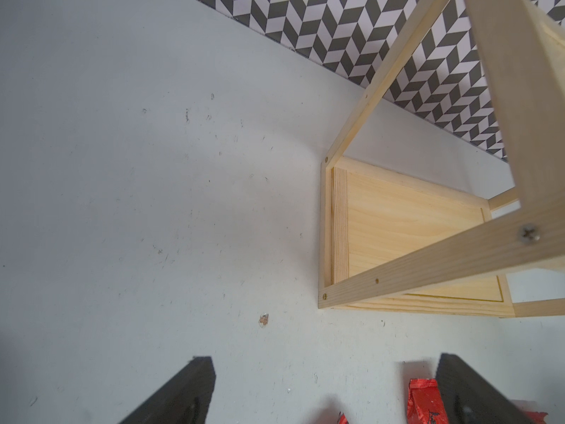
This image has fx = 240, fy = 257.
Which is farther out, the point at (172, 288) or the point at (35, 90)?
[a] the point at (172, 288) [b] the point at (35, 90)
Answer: b
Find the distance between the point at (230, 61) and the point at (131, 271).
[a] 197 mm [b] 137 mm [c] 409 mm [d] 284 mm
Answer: d
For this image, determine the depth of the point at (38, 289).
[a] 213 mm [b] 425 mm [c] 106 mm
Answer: a
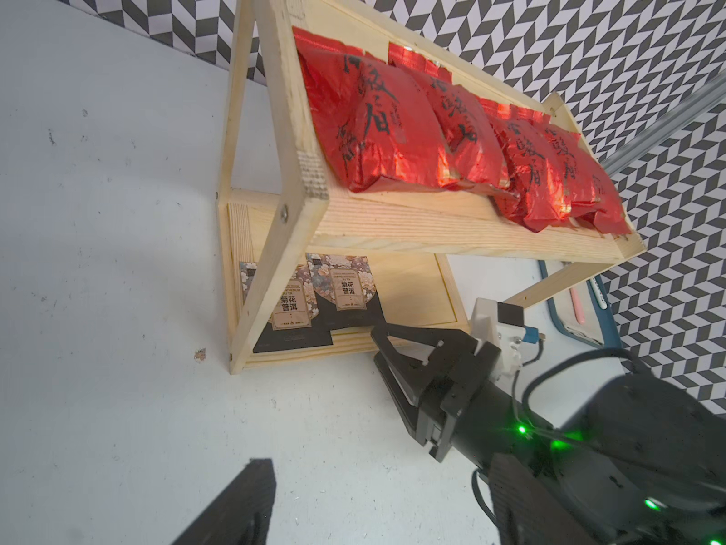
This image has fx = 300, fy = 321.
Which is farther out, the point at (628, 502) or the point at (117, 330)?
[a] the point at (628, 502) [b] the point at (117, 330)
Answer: b
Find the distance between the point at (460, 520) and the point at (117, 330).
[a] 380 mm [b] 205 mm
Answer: a
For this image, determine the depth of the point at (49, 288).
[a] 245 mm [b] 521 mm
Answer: a
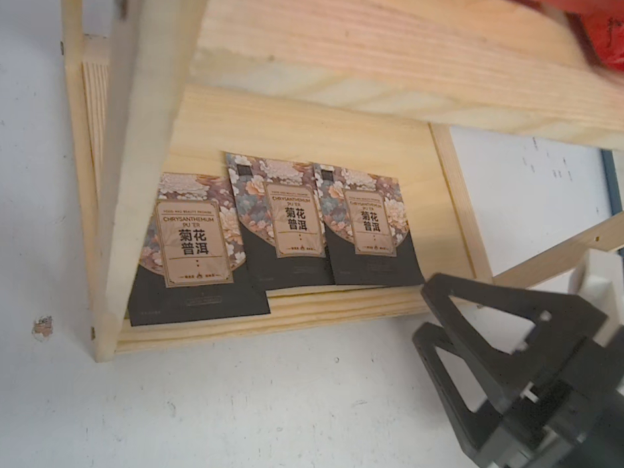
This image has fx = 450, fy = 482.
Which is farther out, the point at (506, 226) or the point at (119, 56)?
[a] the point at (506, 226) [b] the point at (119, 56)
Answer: a
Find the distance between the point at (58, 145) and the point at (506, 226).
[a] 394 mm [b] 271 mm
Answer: a
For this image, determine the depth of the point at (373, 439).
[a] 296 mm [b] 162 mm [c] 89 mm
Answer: a
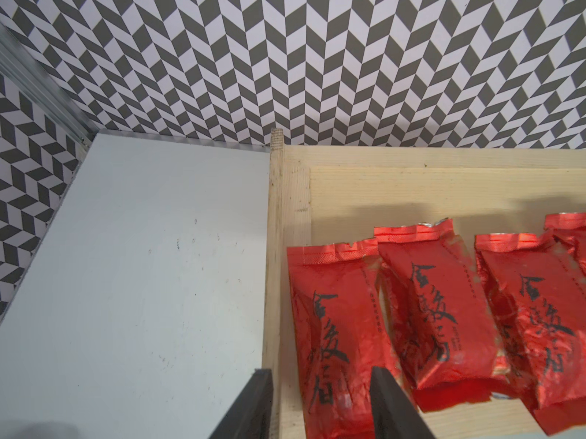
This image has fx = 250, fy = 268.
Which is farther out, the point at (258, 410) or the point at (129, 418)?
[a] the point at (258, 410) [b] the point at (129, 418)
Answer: b
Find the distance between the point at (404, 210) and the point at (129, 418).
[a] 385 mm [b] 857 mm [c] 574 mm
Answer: a
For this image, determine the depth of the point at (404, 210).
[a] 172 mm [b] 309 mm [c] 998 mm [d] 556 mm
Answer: a
